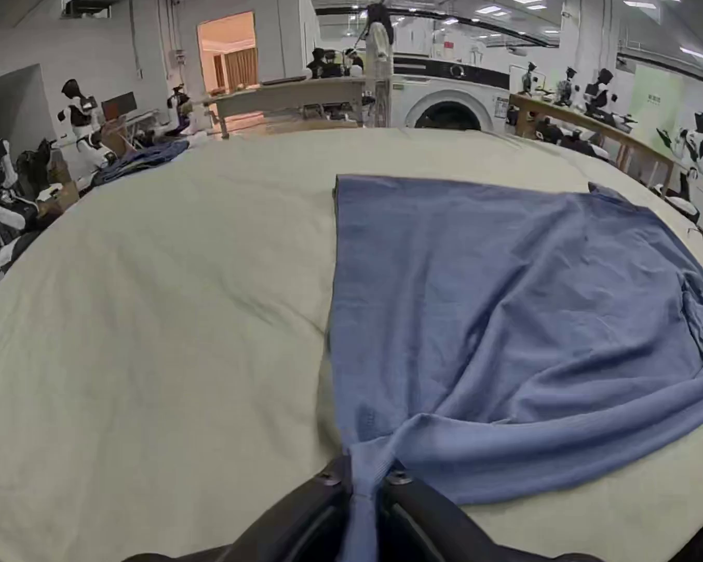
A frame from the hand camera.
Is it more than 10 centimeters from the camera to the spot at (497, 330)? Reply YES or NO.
YES.
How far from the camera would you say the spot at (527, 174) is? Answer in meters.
0.552 meters.
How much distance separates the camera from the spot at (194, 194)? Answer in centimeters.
46.4 centimeters.
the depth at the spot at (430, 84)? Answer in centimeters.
115.3 centimeters.
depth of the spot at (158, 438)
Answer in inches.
5.9 inches.
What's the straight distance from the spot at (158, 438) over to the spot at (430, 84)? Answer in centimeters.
150.4 centimeters.
